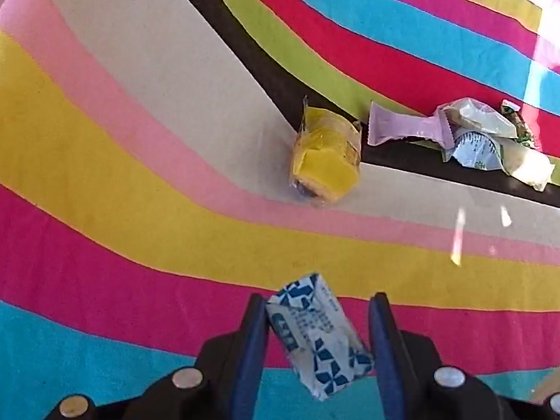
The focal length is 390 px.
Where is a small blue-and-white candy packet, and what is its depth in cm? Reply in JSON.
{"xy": [318, 339], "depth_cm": 11.1}
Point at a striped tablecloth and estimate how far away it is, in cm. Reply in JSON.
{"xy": [84, 149], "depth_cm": 14.3}
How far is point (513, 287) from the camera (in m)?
0.237
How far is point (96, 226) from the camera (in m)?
0.156
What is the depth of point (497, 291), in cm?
22.9
